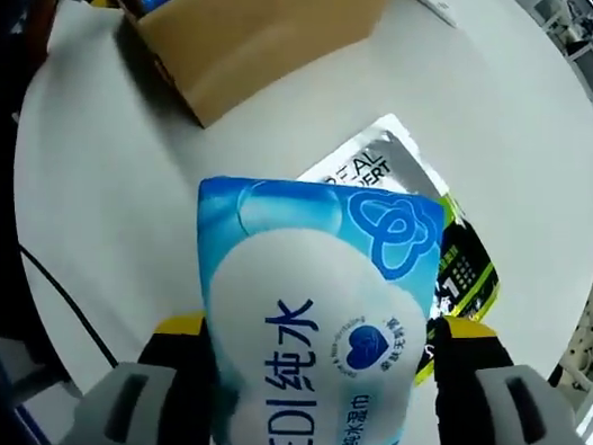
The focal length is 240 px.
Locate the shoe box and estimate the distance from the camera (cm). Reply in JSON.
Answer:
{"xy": [264, 21], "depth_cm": 8.4}

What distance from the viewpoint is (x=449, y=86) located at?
147mm

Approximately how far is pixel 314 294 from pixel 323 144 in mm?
101

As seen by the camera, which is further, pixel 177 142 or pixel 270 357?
pixel 177 142

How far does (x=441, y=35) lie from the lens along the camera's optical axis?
6.10 inches

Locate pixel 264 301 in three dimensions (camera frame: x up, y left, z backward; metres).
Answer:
(-0.023, 0.009, -0.066)

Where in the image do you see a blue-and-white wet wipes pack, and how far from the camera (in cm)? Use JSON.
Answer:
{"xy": [316, 309], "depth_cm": 6.4}

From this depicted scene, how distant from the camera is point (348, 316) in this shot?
0.209 ft

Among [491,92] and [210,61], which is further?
[491,92]

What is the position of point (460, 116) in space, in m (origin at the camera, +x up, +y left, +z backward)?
(0.086, -0.132, -0.145)

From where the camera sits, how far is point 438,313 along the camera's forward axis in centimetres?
12.8

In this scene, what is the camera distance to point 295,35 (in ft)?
0.35

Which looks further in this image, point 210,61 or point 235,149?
point 235,149

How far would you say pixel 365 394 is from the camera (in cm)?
6.3

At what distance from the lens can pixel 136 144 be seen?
0.14 meters

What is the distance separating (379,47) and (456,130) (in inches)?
3.65

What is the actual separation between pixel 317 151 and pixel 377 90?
0.223ft

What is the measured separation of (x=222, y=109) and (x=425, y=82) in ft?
0.52

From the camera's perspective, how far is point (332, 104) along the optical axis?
14.2 centimetres
